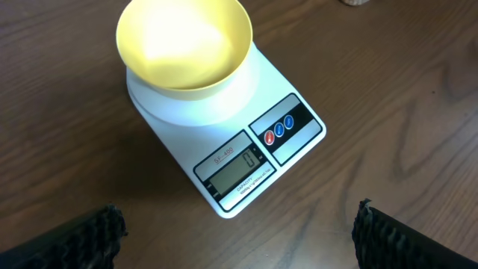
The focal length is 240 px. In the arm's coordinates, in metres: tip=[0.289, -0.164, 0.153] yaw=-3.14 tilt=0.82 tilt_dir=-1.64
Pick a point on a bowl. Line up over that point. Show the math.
Bowl: pixel (183, 45)
Going straight down, the gripper lands at: (226, 224)
Error right in the picture ≈ -0.054 m
Error up in the picture ≈ 0.179 m
Picture right, in the arm's axes = (cos(yaw), sin(yaw)) = (cos(-3.14), sin(-3.14)) = (-1.000, -0.002)
Picture up, in the arm's axes = (-sin(yaw), cos(yaw)) = (0.002, -1.000)
Move = error right × picture right + error up × picture up = -0.054 × (-1.000, -0.002) + 0.179 × (0.002, -1.000) = (0.054, -0.179) m
Target = tip + move = (0.289, -0.164) + (0.054, -0.179) = (0.343, -0.343) m
Length of the move = √(0.054² + (-0.179)²) = 0.187 m
Already lined up (within 0.02 m)? 0.187 ≥ 0.02, so no
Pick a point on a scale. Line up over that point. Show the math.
Scale: pixel (187, 119)
Going straight down, the gripper lands at: (226, 224)
Error right in the picture ≈ -0.043 m
Error up in the picture ≈ 0.097 m
Picture right, in the arm's axes = (cos(yaw), sin(yaw)) = (cos(-3.14), sin(-3.14)) = (-1.000, -0.002)
Picture up, in the arm's axes = (-sin(yaw), cos(yaw)) = (0.002, -1.000)
Move = error right × picture right + error up × picture up = -0.043 × (-1.000, -0.002) + 0.097 × (0.002, -1.000) = (0.043, -0.097) m
Target = tip + move = (0.289, -0.164) + (0.043, -0.097) = (0.332, -0.261) m
Length of the move = √(0.043² + (-0.097)²) = 0.106 m
Already lined up (within 0.02 m)? 0.106 ≥ 0.02, so no
